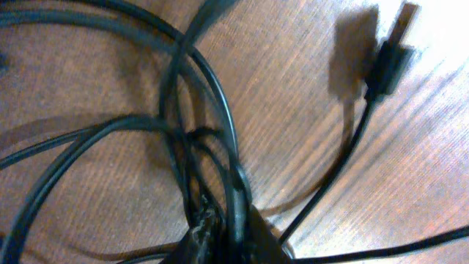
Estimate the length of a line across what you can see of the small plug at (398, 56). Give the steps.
Real size ~ 1.1 cm
Endpoints: (381, 47), (408, 61)
Size in the image = sqrt((408 - 381)**2 + (61 - 47)**2) = 30 px
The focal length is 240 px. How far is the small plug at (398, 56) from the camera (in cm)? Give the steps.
Distance from the camera = focal length * real size / size in the image = 240 * 1.1 / 30 = 8.8 cm
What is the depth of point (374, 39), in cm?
9.1
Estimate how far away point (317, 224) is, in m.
0.13
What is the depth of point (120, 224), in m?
0.11
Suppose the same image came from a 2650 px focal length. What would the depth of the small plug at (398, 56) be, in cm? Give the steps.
Distance from the camera = focal length * real size / size in the image = 2650 * 1.1 / 30 = 97.2 cm
